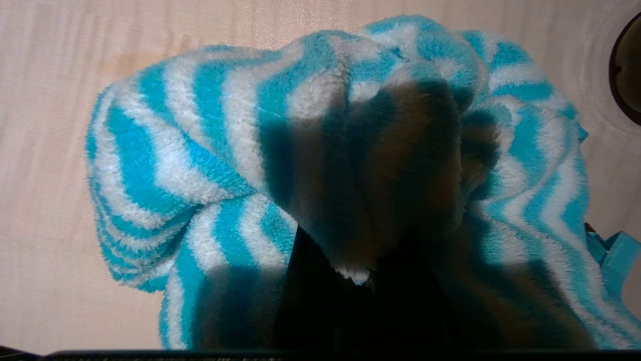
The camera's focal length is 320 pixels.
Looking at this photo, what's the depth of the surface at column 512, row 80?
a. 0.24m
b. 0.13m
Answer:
b
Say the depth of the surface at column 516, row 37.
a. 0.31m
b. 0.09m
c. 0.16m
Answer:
c
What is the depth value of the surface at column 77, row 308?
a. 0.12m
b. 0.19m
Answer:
b
